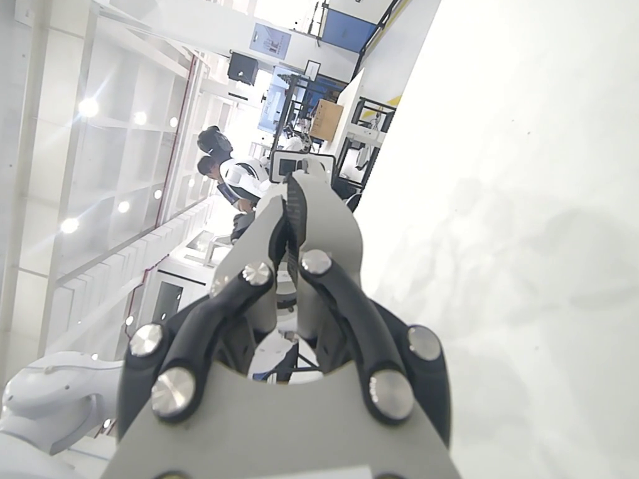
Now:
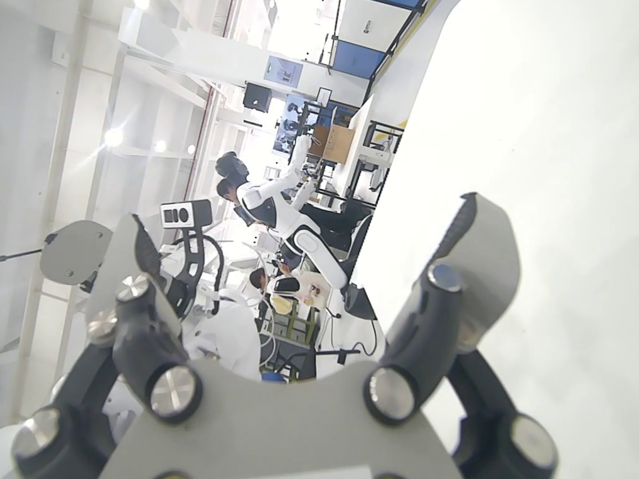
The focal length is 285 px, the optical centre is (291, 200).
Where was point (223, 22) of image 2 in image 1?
out of view
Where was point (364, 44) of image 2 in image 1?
[355, 15]
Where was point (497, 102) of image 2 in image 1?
[504, 77]
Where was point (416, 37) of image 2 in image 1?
[409, 9]
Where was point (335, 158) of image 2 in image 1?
[322, 135]
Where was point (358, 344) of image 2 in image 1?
hidden
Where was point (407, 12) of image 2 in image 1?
out of view
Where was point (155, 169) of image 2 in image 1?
[135, 143]
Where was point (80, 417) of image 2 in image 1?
on the gripper
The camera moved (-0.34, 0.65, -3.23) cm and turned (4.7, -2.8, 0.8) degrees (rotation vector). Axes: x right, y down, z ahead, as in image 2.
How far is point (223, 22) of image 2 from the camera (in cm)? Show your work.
In image 1: out of view, so can't triangulate
Depth by eye: about 528.7 cm
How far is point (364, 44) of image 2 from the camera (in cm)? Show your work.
In image 1: (355, 15)
Lens distortion: small
Corrected for the turn = (355, 15) rotated by (-4.7, 2.8, -0.8) degrees = (364, 44)
Parallax in x = 364 - 364 = 0 px, too small to triangulate
Depth by eye: about 397.8 cm
